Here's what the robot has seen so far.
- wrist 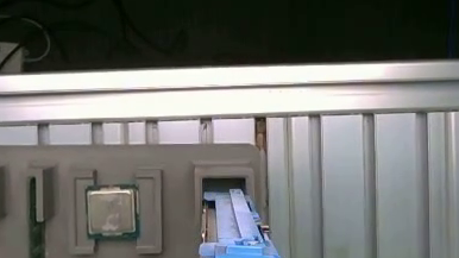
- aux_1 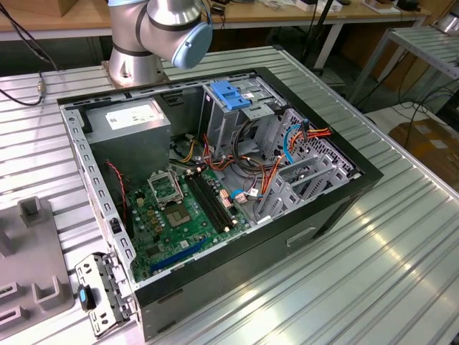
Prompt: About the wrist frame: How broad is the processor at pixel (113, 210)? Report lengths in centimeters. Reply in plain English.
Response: For the processor at pixel (113, 210), the width is 3.6 cm.

